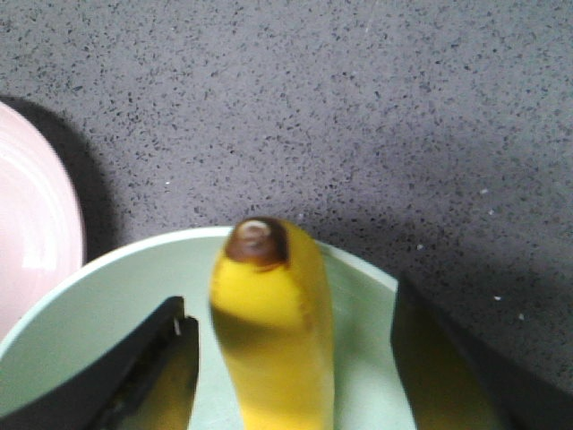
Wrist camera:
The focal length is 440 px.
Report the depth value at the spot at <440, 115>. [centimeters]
24.3cm.

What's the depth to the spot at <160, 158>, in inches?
10.1in.

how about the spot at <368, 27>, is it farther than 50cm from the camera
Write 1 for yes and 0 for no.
0

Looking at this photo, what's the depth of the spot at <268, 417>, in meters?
0.161m.

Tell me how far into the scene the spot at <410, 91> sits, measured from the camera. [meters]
0.246m.

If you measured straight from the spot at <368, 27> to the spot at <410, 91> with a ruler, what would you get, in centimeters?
4.5cm.

